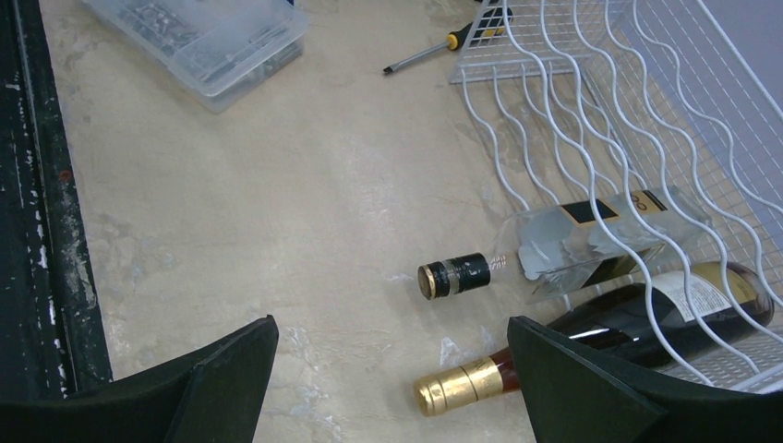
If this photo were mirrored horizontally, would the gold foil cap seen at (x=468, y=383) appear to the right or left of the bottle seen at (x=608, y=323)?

right

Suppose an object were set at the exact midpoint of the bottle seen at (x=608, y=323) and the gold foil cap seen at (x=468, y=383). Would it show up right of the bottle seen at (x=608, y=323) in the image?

no

